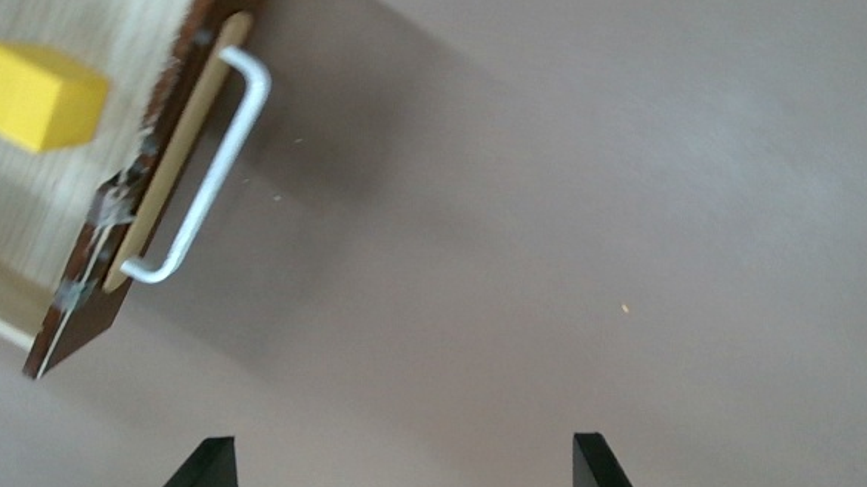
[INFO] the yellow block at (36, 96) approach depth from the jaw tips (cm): 19.0
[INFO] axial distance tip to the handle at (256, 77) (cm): 19.7
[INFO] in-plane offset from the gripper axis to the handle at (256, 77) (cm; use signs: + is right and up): [-10.0, 13.3]
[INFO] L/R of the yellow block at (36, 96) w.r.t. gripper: left
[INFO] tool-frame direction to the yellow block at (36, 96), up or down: up
